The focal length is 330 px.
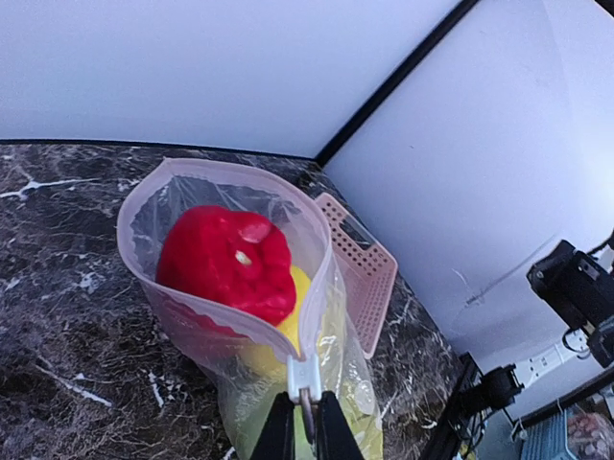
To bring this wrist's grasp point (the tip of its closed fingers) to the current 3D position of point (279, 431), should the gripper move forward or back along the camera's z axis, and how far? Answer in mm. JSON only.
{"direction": "back", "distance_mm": 23}

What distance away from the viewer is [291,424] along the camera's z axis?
7.6 centimetres

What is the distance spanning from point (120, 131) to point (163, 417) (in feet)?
1.489

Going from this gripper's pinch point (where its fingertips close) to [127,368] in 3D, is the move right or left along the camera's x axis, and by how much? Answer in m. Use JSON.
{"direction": "left", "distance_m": 0.181}

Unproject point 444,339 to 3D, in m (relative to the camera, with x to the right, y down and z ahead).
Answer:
(0.374, 0.278, 0.756)

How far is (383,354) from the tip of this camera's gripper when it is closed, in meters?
0.529

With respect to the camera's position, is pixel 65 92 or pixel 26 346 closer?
pixel 26 346

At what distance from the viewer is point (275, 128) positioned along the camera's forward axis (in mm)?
767

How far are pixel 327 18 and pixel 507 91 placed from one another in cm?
49.3

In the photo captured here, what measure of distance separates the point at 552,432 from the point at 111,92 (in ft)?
4.033

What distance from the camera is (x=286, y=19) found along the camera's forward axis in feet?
1.666

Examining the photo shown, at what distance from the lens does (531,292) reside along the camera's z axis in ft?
2.233

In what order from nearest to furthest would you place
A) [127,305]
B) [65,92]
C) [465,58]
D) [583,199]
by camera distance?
1. [127,305]
2. [65,92]
3. [583,199]
4. [465,58]

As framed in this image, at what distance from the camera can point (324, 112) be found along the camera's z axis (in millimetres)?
829

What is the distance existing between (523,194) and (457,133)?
234 mm

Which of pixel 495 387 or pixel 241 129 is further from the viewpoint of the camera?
pixel 241 129

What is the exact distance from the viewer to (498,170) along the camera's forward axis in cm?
71.4

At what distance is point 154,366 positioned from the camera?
0.312 meters

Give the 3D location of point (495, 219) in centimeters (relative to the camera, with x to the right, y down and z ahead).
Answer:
(49.8, -2.9, 73.1)

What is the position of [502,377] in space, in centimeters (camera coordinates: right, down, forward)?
(40.9, 29.3, 52.9)

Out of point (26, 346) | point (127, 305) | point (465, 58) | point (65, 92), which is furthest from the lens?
point (465, 58)

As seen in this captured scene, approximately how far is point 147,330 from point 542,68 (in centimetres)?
98.4

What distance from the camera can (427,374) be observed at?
61.2cm

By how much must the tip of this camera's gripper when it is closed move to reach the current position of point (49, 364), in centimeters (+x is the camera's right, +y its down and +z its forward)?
(-24.4, 7.5, 14.4)

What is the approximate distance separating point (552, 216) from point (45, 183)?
1.002 m

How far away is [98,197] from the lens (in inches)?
15.64
